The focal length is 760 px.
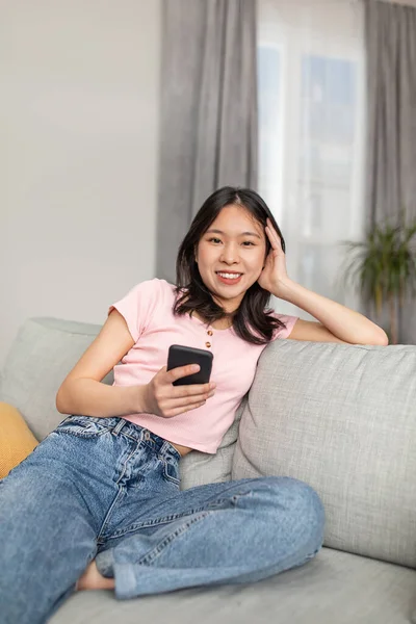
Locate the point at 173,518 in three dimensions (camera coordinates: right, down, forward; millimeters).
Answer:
(-65, 383, 1400)

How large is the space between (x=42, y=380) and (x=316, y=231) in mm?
3191

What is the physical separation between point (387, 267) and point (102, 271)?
6.22ft

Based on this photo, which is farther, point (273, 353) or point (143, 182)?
point (143, 182)

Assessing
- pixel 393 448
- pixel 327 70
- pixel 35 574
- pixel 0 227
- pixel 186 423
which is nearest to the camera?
pixel 35 574

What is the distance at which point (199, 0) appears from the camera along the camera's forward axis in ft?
15.1

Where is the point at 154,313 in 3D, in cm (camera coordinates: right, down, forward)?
(-12, 0, 175)

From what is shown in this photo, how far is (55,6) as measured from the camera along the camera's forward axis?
4230 millimetres

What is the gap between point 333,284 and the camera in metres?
5.11

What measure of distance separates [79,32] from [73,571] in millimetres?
3707

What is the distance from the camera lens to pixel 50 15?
13.8 feet

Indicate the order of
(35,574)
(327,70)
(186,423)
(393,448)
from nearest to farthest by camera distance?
(35,574), (393,448), (186,423), (327,70)

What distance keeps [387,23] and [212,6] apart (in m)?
1.33

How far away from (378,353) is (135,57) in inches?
134

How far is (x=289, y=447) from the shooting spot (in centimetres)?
156

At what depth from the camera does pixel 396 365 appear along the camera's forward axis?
151cm

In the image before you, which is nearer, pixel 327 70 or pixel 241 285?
pixel 241 285

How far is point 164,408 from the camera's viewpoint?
56.2 inches

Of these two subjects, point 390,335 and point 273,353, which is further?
point 390,335

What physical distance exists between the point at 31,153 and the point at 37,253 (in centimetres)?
55

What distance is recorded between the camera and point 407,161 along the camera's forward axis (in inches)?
206

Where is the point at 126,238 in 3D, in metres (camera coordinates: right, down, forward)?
(-0.48, -0.44, 4.49)

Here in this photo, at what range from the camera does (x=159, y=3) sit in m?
4.54
